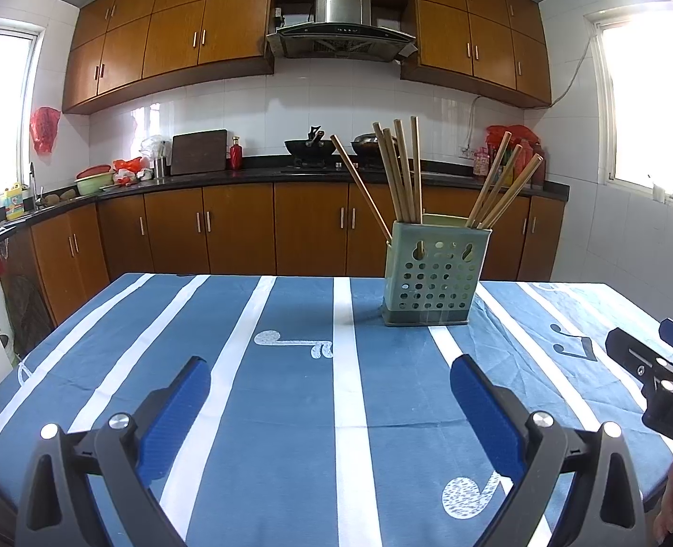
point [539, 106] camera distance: 5.2 feet
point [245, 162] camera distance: 6.0 feet
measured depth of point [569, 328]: 1.2 feet
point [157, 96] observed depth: 5.2 feet
